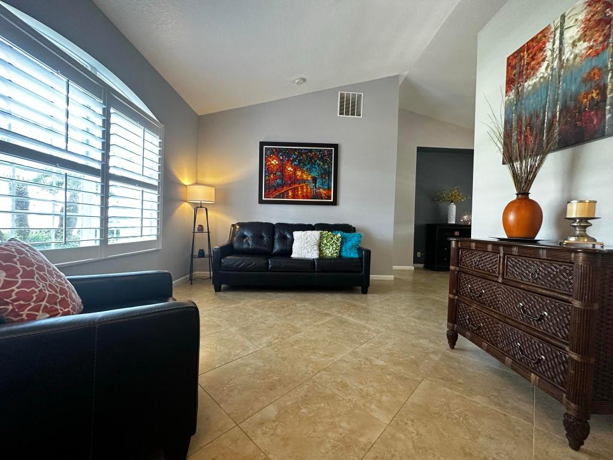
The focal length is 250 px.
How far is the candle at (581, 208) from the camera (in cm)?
120.0
